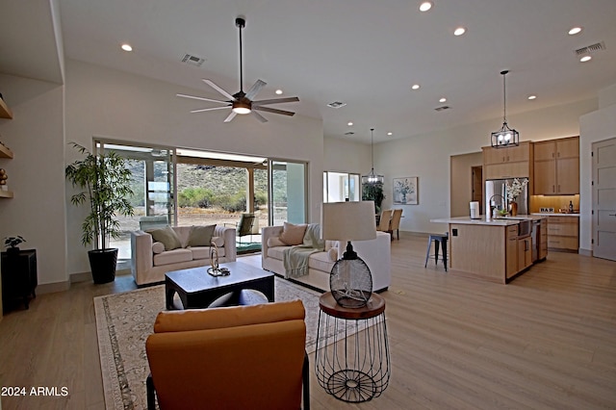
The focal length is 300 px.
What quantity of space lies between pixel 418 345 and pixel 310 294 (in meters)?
1.71

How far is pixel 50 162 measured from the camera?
13.7 feet

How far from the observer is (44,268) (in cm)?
416

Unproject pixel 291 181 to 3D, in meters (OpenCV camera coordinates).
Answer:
(-0.44, -0.62, 7.80)

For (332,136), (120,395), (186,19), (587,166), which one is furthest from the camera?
(332,136)

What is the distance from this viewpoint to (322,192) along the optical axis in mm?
8062

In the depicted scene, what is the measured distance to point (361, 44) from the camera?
14.0 ft

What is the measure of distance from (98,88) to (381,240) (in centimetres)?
510

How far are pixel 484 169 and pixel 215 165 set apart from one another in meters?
7.48

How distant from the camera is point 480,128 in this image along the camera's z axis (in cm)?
858

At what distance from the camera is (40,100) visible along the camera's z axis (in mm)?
4133

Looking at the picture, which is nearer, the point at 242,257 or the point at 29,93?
the point at 29,93

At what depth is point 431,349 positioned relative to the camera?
2520mm

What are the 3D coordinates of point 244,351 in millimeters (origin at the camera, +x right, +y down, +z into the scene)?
(-246, 572, 1159)

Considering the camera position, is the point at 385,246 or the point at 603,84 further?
the point at 603,84

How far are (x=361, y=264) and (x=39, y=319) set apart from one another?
3.57 meters

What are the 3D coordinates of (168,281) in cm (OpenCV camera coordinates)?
(-151, 83, 324)

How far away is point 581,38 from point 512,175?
409 cm

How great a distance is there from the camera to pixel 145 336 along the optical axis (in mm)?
2814

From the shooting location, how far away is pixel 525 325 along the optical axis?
2.98 m

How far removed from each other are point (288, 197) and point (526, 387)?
6.27 m

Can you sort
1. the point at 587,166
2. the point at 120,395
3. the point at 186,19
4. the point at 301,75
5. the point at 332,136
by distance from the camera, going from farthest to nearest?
the point at 332,136 > the point at 587,166 > the point at 301,75 > the point at 186,19 > the point at 120,395

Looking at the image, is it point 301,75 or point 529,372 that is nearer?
point 529,372
